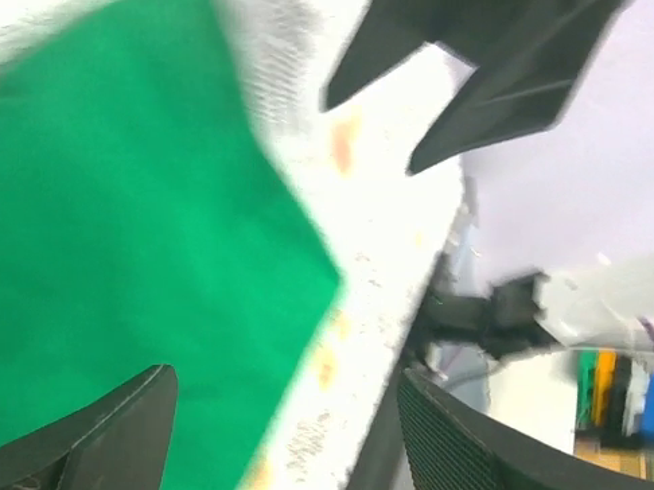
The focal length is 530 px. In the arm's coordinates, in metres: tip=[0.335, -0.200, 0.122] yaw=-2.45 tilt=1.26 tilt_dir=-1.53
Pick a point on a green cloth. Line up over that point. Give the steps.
Green cloth: at (89, 225)
Going straight down, the gripper lands at: (97, 362)
Offset right in the image ≈ -0.009 m
Offset up in the image ≈ 0.047 m
Image right, in the arm's axes = (cos(yaw), sin(yaw)) = (cos(-2.45), sin(-2.45)) = (-0.770, -0.638)
Image up, in the arm's axes = (-sin(yaw), cos(yaw)) = (0.638, -0.770)
Move = offset right · image right + offset up · image up = -0.009 · (-0.770, -0.638) + 0.047 · (0.638, -0.770) = (0.037, -0.030) m
Goal = tip + move = (0.335, -0.200) + (0.037, -0.030) = (0.372, -0.230) m
Distance to move = √(0.037² + (-0.030)²) = 0.048 m
Lined up to begin with (within 0.02 m)? 0.048 ≥ 0.02, so no
